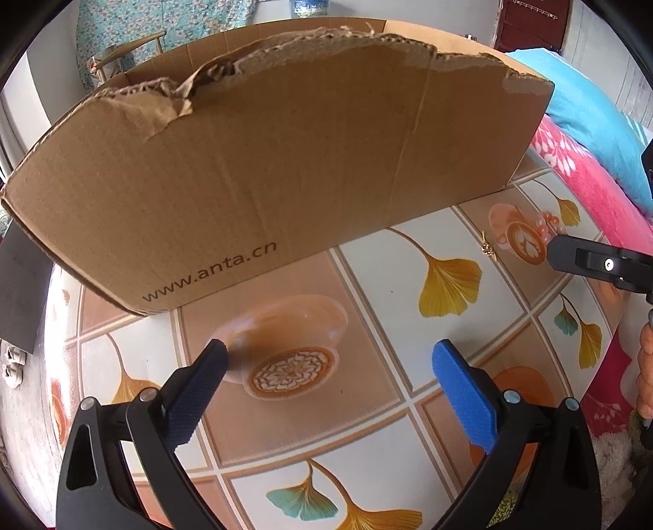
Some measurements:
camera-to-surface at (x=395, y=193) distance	12.3 cm
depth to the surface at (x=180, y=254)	9.4 cm
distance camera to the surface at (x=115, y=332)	11.5 cm
